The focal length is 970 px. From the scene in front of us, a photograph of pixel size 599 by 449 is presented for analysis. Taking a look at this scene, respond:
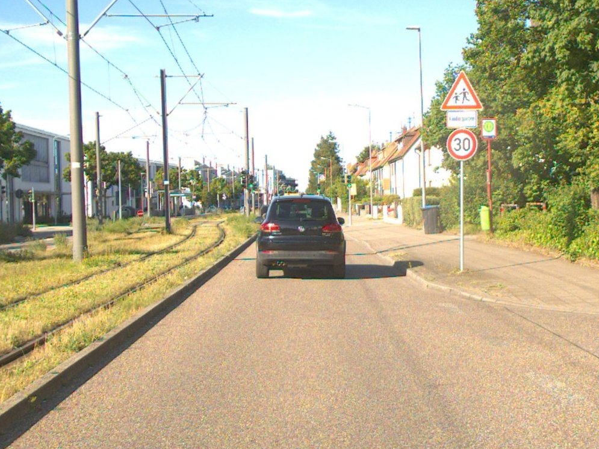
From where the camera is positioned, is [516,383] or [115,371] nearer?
[516,383]

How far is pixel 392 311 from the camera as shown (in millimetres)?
13865

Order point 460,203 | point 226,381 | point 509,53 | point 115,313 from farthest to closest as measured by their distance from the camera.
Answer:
point 460,203, point 509,53, point 115,313, point 226,381

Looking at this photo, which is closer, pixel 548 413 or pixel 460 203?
pixel 548 413

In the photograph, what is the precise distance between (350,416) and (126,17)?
720 inches

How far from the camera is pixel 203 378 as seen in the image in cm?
878

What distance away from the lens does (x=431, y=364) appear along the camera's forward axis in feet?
30.6

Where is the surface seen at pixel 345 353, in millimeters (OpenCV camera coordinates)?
(474, 1275, 10096)

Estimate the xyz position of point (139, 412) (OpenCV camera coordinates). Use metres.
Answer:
(-1.19, 1.34, 7.36)

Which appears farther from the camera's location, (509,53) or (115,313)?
(509,53)

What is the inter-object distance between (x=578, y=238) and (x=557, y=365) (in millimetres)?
12184

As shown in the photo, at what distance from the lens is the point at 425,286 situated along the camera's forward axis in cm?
1793

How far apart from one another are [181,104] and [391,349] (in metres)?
35.0

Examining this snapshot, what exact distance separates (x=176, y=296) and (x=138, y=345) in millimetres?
4674

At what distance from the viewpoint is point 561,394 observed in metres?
7.97

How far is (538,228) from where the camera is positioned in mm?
24218

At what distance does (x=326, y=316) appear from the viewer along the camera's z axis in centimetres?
1316

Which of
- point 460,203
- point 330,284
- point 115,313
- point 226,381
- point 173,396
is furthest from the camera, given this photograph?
point 460,203

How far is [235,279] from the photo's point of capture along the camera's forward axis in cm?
1952

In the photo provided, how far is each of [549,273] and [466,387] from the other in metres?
9.83

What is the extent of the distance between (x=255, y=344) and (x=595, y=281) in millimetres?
7599

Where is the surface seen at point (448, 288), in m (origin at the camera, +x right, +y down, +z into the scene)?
(2.51, 1.03, 16.30)

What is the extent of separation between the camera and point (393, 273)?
21.5 meters
